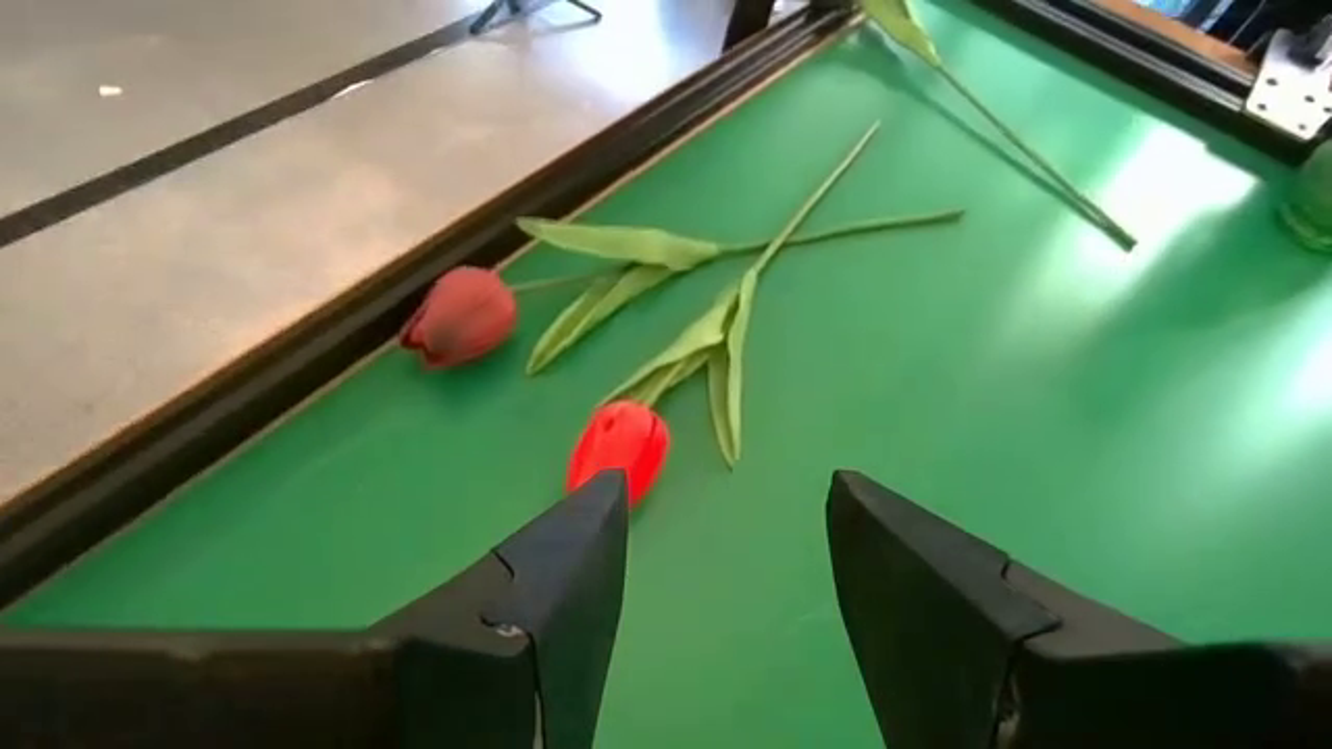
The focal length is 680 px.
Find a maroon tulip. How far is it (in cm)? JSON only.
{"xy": [460, 315], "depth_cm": 26.1}
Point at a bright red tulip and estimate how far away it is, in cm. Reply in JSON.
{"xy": [621, 450], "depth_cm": 24.3}
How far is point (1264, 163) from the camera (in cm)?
49.5
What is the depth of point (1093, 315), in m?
0.370
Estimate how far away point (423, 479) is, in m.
0.254
